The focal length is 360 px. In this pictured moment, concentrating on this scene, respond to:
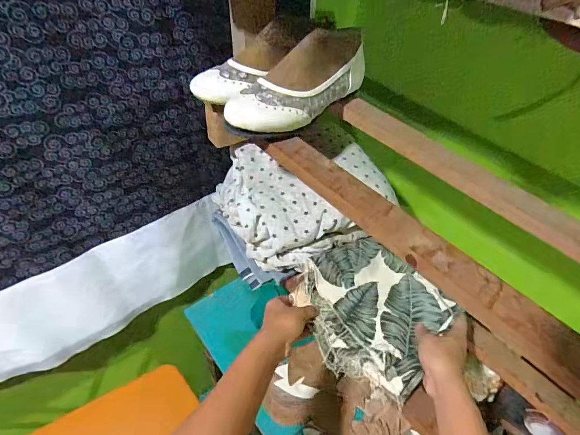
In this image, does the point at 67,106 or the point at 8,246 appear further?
the point at 8,246

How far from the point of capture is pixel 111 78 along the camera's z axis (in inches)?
20.25

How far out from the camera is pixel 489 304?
0.960ft

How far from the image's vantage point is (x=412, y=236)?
1.124 ft

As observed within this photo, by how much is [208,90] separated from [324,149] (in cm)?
20.2

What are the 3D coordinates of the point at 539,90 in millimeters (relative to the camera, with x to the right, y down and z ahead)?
(372, -188, 527)

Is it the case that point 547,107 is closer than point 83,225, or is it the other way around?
point 547,107

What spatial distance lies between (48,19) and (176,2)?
15.9cm

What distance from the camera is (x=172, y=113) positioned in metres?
0.599

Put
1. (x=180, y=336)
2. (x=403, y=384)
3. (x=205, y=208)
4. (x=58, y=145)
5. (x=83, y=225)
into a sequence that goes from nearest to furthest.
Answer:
(x=403, y=384) → (x=58, y=145) → (x=83, y=225) → (x=205, y=208) → (x=180, y=336)

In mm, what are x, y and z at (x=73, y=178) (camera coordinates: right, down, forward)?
(-322, -58, 550)

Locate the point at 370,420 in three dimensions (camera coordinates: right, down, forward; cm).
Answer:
(14.8, 37.1, 65.9)

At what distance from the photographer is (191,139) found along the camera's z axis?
2.122 ft

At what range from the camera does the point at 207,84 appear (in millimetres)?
462

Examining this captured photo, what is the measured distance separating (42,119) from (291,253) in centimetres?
38.0

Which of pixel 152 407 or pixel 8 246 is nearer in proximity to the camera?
pixel 8 246

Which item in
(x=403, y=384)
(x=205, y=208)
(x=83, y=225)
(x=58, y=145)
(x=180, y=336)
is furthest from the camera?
(x=180, y=336)

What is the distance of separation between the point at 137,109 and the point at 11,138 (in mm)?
164

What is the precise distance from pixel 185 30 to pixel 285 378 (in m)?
0.624

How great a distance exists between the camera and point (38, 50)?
443 mm

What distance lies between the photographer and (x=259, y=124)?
0.419 m

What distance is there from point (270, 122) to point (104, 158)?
0.298m

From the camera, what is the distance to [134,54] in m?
0.516
